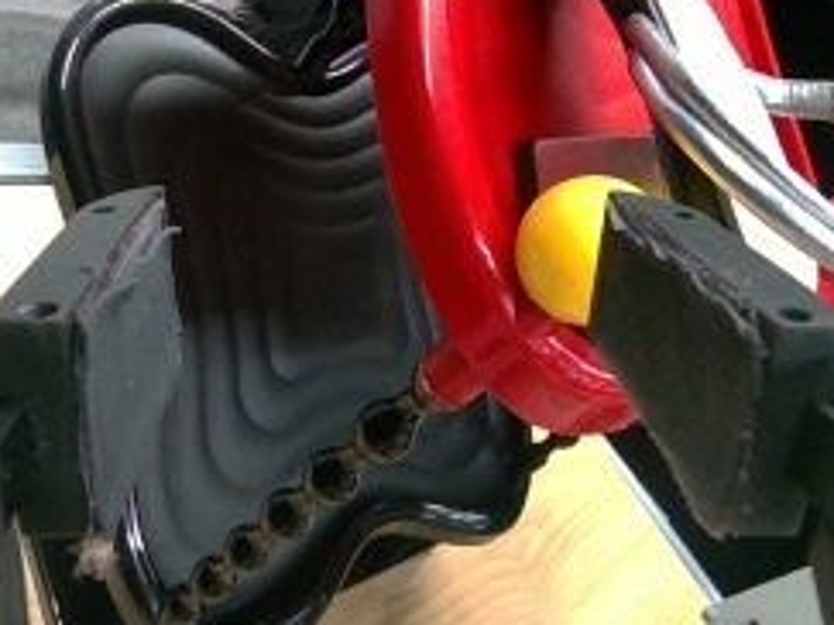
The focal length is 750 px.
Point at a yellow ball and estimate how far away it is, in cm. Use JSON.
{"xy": [557, 248], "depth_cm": 15.4}
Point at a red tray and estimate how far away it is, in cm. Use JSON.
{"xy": [454, 63], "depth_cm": 17.7}
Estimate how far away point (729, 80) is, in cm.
17.9
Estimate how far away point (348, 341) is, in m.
0.409
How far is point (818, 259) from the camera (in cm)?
13.1
